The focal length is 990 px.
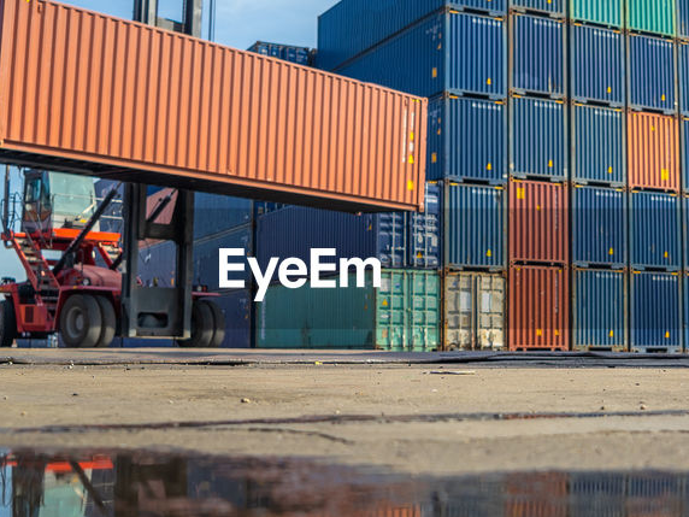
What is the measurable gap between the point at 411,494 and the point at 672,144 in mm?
24370

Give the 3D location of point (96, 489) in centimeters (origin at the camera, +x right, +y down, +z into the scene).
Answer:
(-29, 27, 119)

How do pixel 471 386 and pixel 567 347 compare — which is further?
pixel 567 347

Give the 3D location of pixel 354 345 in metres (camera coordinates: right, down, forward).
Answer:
(0.24, 1.93, 21.98)

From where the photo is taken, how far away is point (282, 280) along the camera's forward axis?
87.0ft

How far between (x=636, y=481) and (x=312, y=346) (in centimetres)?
2270

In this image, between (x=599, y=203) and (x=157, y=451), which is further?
(x=599, y=203)

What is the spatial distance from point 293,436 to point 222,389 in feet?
5.16

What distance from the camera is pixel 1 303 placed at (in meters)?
17.7

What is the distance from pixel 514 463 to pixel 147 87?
13454 millimetres

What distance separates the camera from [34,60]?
13.2 meters

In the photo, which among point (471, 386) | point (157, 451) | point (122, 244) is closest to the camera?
point (157, 451)

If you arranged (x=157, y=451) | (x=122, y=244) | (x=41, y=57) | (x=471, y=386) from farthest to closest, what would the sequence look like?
(x=122, y=244), (x=41, y=57), (x=471, y=386), (x=157, y=451)

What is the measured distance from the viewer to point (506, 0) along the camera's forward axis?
22747 mm

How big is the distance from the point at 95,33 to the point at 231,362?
837cm

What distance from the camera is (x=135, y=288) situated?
577 inches

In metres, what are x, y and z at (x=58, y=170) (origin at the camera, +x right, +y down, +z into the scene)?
(-4.05, -1.25, 14.37)

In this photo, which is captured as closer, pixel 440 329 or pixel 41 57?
pixel 41 57

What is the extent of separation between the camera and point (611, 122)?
23.4 metres

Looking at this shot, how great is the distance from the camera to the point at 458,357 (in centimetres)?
754

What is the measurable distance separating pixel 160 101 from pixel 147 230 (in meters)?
2.08

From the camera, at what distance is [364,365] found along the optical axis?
6030 mm

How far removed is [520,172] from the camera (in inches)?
886
